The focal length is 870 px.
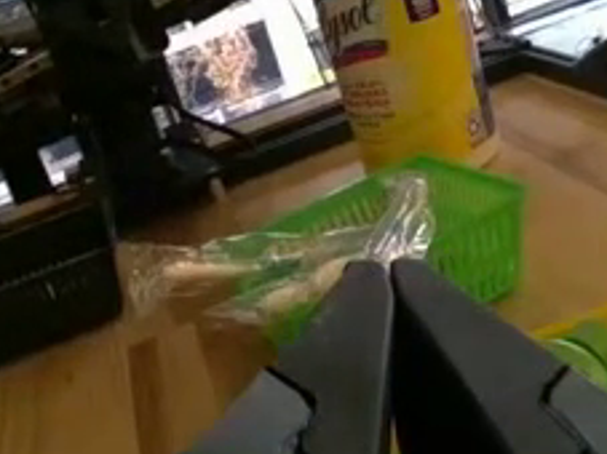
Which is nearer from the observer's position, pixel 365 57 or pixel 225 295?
pixel 225 295

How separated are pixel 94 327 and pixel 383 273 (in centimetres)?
51.4

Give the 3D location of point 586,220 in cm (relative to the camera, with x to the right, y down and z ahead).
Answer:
(16.7, -0.5, 50.9)

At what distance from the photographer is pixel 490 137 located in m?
0.636

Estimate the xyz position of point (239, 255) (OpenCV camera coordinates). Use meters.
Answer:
(-0.034, 0.014, 0.464)

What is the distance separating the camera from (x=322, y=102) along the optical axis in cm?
83.3

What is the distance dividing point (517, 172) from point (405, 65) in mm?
110

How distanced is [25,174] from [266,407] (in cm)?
106.4

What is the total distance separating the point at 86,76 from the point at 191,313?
17.4 centimetres

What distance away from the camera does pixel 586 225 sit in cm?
50.6

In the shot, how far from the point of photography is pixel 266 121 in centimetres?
83.2

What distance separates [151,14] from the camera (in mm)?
586

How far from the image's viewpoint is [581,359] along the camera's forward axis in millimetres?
289

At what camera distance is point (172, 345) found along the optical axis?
537 mm

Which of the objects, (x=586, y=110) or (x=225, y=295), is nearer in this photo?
(x=225, y=295)

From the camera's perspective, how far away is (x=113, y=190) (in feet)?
2.441

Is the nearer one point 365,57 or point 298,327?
point 298,327

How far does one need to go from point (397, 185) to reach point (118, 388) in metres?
0.199

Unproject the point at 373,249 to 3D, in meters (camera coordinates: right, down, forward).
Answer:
(0.033, 0.010, 0.413)

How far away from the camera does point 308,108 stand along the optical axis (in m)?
0.827

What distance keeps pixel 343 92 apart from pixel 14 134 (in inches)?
21.78
